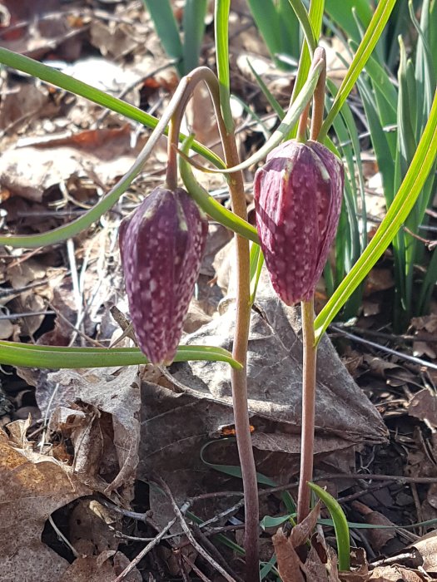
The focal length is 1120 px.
Measured in 3D, the distance from the curled dry leaf at x=102, y=426 to the arching green stem at x=310, y=337 is 8.1cm.
In this image, the depth of the small stick at x=145, y=551 is roughly 27.5cm.
Depth-wise, of the nodding flower head at x=162, y=267 and the curved stem at x=239, y=321, the nearer is the nodding flower head.
The real-world distance between the nodding flower head at x=162, y=267 and the curved stem at x=239, y=321 is approximately 3.9cm.
From the viewpoint of this photo, the large dry leaf at x=267, y=406 is 31.3cm away.
